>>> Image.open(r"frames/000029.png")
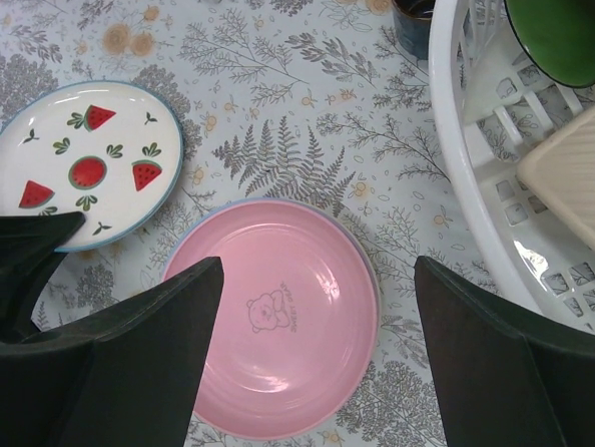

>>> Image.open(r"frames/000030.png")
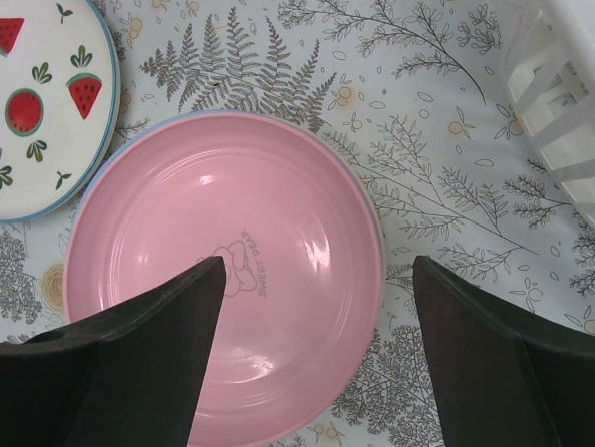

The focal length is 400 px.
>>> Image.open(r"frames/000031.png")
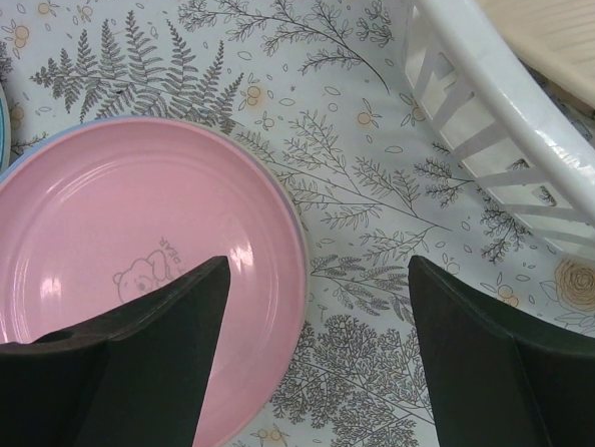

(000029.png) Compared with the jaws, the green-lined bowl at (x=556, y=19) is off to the right.
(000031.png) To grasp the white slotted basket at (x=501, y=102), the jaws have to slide right.
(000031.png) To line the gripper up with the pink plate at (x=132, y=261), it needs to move 11.7 centimeters to the left.
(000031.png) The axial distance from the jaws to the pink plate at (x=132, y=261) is 5.3 centimeters.
